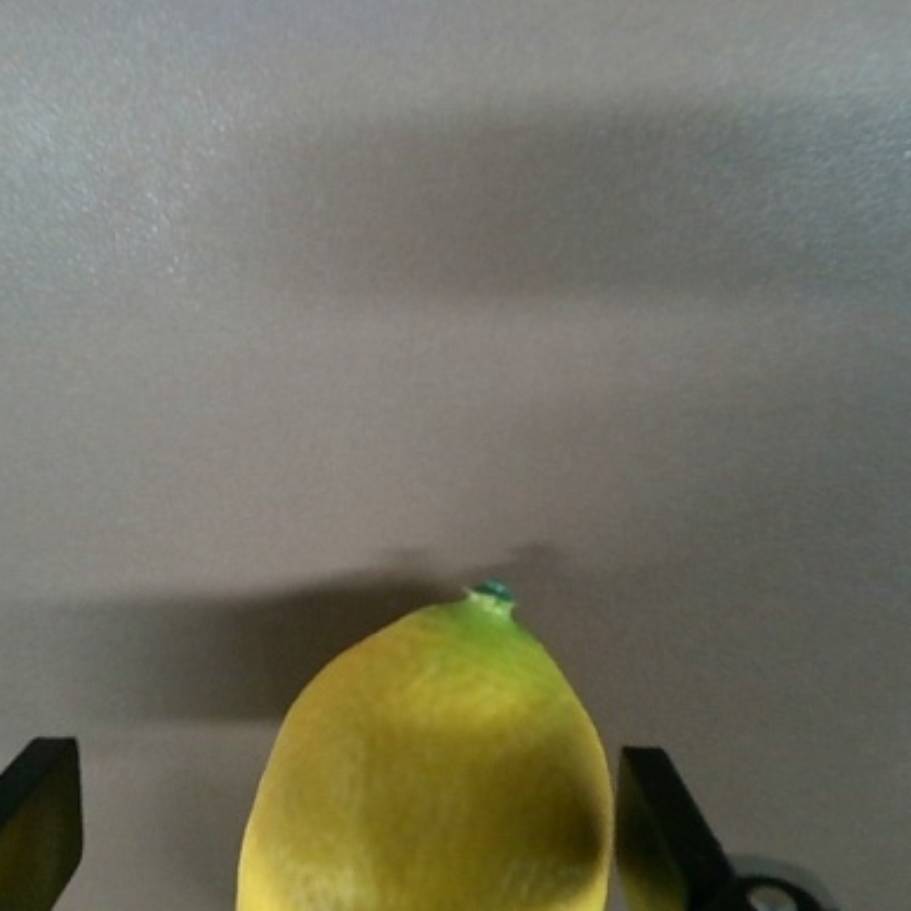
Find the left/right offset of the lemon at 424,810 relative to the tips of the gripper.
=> right by 1.3 cm
